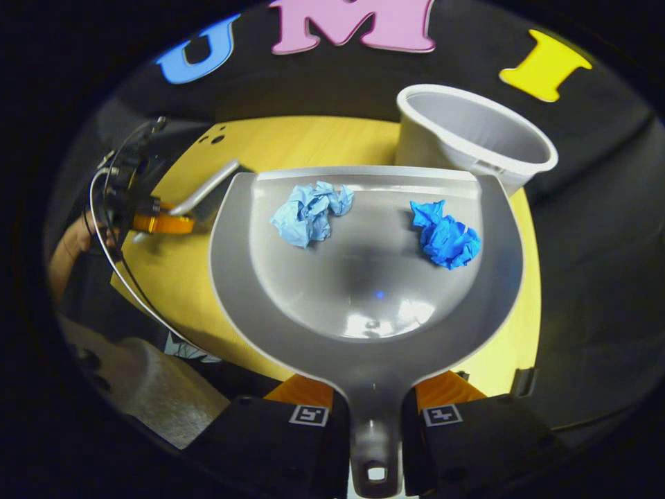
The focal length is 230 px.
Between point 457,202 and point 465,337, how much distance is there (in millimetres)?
112

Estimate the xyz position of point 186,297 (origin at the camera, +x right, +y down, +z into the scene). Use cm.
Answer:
(-25.9, 9.0, 31.7)

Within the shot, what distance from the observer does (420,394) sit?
0.072 meters

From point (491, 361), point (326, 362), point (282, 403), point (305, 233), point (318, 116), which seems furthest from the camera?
point (318, 116)

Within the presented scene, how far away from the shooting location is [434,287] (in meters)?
0.138

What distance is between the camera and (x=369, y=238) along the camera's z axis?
0.154 metres

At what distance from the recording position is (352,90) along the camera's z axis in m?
0.413

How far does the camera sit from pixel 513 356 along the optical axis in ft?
0.730

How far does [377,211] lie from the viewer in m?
0.157

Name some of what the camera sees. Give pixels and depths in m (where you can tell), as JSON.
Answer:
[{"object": "yellow wooden desktop", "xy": [287, 142], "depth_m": 0.468}, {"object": "deeper blue crumpled paper ball", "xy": [445, 234]}, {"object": "pale blue crumpled paper ball", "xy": [310, 211], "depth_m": 0.156}, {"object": "white ribbed plastic garbage bin", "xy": [474, 138]}, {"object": "grey plastic dustpan", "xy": [367, 277], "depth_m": 0.145}]

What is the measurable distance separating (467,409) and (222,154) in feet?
2.129

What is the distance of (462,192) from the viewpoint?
0.147 metres

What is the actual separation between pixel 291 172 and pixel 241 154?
16.33 inches

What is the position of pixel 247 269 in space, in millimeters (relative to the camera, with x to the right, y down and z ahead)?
(-59, 15, 146)

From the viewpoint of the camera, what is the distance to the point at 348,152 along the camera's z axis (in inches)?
17.02

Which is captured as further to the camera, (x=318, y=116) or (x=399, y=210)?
(x=318, y=116)

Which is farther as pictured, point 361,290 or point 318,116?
point 318,116

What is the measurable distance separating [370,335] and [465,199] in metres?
0.136
